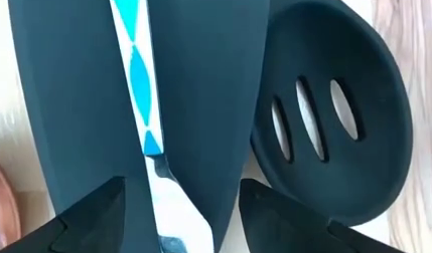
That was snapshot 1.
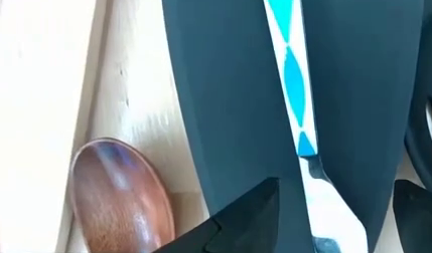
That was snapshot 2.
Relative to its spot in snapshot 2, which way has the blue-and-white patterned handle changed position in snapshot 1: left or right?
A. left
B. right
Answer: A
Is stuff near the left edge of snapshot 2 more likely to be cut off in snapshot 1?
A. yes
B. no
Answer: A
